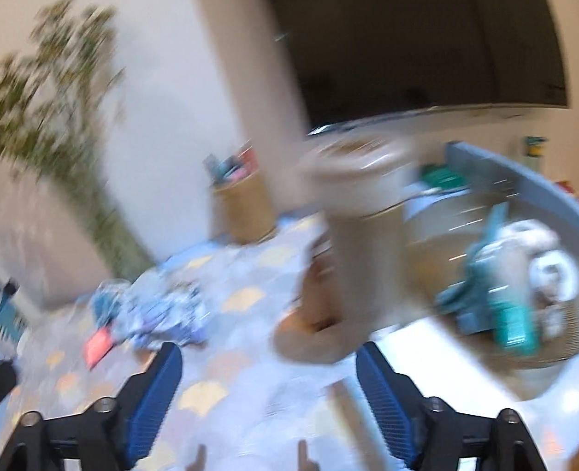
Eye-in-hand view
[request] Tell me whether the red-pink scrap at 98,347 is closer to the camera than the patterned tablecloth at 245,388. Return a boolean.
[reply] False
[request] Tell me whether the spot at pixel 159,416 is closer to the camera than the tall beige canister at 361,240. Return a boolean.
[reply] True
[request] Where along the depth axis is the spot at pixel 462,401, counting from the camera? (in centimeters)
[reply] The camera is 14 centimeters from the spot at pixel 462,401.
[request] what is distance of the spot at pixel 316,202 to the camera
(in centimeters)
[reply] Roughly 18 centimeters from the viewpoint.
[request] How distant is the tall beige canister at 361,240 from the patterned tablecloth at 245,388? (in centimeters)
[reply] That's roughly 20 centimeters.
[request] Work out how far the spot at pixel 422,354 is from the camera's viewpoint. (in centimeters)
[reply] Depth: 19 centimeters.
